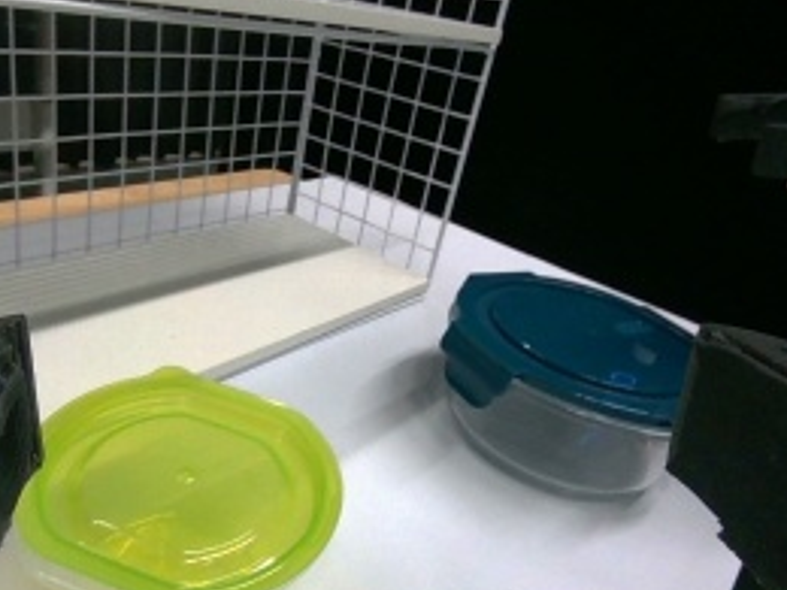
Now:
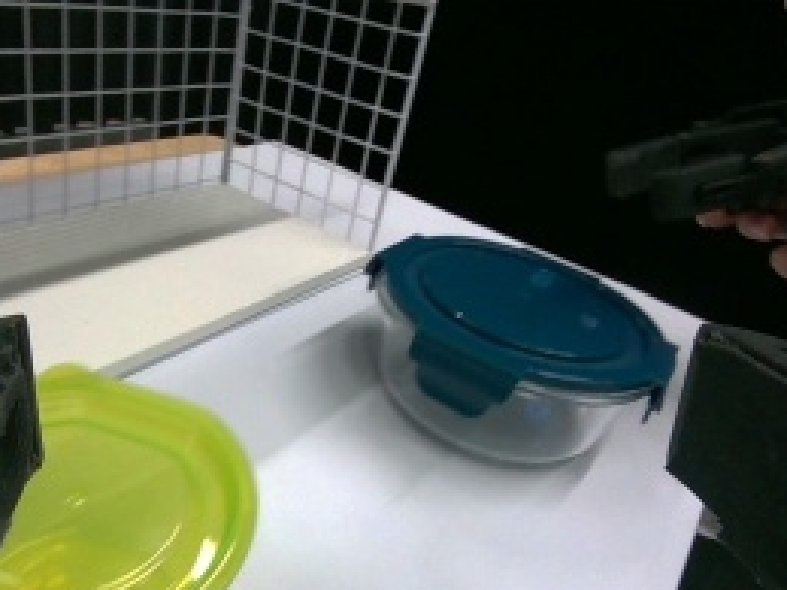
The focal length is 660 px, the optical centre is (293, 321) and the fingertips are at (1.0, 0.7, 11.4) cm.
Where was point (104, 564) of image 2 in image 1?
[211, 531]
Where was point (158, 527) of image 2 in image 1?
[258, 505]
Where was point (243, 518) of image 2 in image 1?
[329, 504]
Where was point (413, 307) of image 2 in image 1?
[483, 337]
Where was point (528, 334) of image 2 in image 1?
[594, 367]
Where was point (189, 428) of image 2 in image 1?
[279, 424]
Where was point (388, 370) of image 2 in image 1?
[452, 392]
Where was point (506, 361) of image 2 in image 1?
[572, 391]
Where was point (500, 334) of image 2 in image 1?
[567, 366]
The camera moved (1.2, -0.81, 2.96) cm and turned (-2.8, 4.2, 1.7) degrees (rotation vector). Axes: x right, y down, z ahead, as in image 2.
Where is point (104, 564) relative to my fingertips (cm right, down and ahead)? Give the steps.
Match in image 1: (211, 531)
Lens distortion: small
Without the rotation = (211, 531) rotated by (2.8, -4.2, -1.7) degrees = (169, 501)
Disparity in x = 169 − 104 = 65 px
Pixels from centre = 169 − 293 = -124 px
Depth = (focal length × move right − pixels from centre × move ahead) / disparity = (660 × 1.2 − (-124) × 2.96) / 65 = (792 − (-367.04)) / 65 = 1159.04 / 65 = 17.8 cm
Right of the camera = (x − centre x) × depth / focal length = (104 − 293) × 17.8 / 660 = -5.1 cm
Down from the camera = (y − centre y) × depth / focal length = (564 − 321) × 17.8 / 660 = 6.6 cm
From the fingertips = (right, down, depth) − fingertips = (-5.1, 6.6, 17.8) − (1.0, 0.7, 11.4) = (-6.1, 5.9, 6.4) cm
Is that point where the fingertips would close? no
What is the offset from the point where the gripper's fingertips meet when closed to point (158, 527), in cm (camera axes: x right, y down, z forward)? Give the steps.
Match in image 1: (258, 505)
Lens distortion: small
Without the rotation = (258, 505) rotated by (2.8, -4.2, -1.7) degrees = (215, 473)
Disparity in x = 215 − 158 = 57 px
Pixels from centre = 215 − 293 = -78 px
Depth = (focal length × move right − pixels from centre × move ahead) / disparity = (660 × 1.2 − (-78) × 2.96) / 57 = (792 − (-230.88)) / 57 = 1022.88 / 57 = 17.9 cm
Right of the camera = (x − centre x) × depth / focal length = (158 − 293) × 17.9 / 660 = -3.7 cm
Down from the camera = (y − centre y) × depth / focal length = (527 − 321) × 17.9 / 660 = 5.6 cm
From the fingertips = (right, down, depth) − fingertips = (-3.7, 5.6, 17.9) − (1.0, 0.7, 11.4) = (-4.7, 4.9, 6.5) cm
Is that point where the fingertips would close? no
